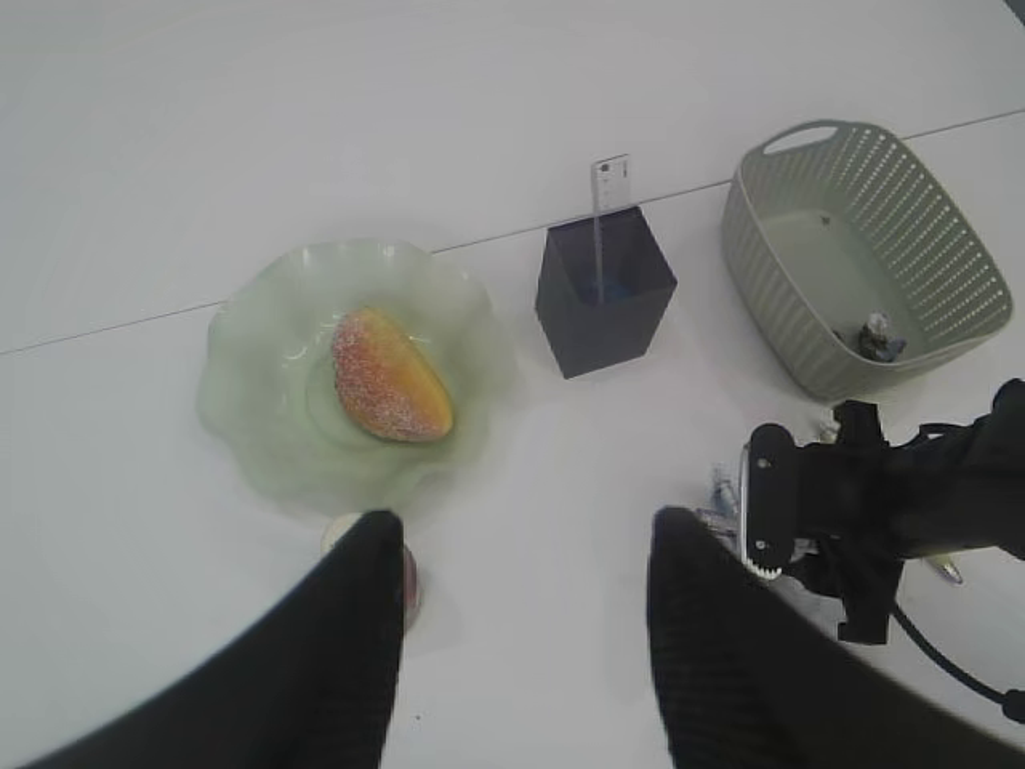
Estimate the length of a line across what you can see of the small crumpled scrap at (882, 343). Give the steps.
True size ~ 3.5 cm
Opposite edges: (862, 326), (897, 355)
Size in the image = sqrt((897 - 862)**2 + (355 - 326)**2) = 45 px
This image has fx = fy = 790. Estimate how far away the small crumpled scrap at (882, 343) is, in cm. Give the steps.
Distance = focal length * true size / size in the image = 790 * 3.5 / 45 = 61.4 cm
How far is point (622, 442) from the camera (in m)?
0.605
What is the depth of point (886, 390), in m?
0.635
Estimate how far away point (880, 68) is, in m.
0.809
